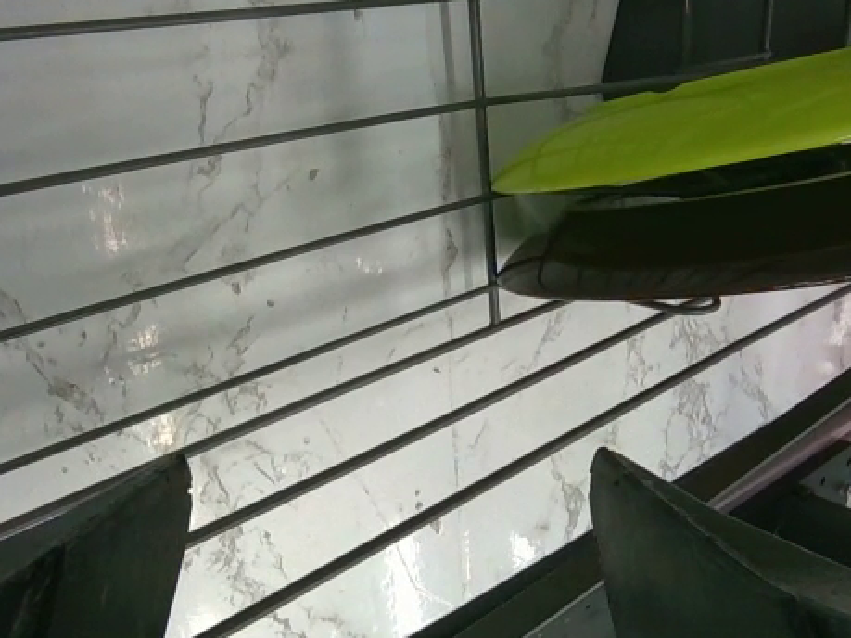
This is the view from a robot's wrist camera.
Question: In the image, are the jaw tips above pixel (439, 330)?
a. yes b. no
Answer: b.

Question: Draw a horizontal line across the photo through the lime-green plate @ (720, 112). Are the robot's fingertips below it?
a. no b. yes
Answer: b.

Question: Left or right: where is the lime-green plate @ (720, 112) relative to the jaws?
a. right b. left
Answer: a.

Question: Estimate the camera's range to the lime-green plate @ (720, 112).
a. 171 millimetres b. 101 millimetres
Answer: a.

